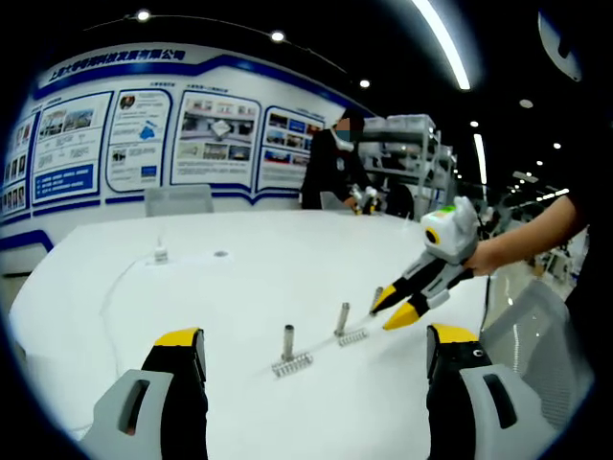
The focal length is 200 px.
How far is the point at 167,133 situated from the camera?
1.435 metres

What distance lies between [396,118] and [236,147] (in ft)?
6.546

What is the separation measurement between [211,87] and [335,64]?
1.917 meters

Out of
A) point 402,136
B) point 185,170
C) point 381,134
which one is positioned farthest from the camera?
point 381,134

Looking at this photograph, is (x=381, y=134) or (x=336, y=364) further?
(x=381, y=134)

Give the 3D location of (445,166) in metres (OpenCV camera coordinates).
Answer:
(2.246, -1.157, 2.755)

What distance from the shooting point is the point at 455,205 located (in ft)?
0.722

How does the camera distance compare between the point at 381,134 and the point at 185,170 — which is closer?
the point at 185,170

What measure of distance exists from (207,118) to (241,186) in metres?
0.889

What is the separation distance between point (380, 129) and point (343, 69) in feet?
4.405

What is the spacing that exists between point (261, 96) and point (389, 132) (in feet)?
5.477

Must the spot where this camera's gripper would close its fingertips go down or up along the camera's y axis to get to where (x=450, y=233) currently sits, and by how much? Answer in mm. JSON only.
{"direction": "up", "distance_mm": 60}

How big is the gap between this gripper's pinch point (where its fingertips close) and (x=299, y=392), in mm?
139

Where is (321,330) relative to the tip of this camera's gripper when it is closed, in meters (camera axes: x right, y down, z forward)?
(0.010, 0.092, 0.181)

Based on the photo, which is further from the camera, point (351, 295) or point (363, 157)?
point (363, 157)

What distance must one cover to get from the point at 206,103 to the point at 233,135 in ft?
1.661

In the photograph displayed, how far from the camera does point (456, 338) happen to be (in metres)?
0.074

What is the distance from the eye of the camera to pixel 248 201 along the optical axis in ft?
7.509

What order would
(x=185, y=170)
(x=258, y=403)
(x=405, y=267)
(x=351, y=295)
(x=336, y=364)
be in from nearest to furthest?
(x=258, y=403)
(x=336, y=364)
(x=351, y=295)
(x=405, y=267)
(x=185, y=170)

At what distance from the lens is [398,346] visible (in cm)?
26.3

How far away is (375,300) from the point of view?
13.28 inches

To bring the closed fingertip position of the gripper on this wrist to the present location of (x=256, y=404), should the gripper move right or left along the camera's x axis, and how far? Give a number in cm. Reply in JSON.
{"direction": "left", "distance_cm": 6.4}

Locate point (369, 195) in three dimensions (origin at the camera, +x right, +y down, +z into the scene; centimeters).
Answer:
(43.1, -29.6, 149.1)

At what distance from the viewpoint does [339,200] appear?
1.620 meters

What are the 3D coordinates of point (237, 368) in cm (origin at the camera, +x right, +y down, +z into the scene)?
(-9.3, 16.5, 19.8)

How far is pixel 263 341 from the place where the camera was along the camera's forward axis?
0.835ft

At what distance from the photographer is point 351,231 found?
96.2cm
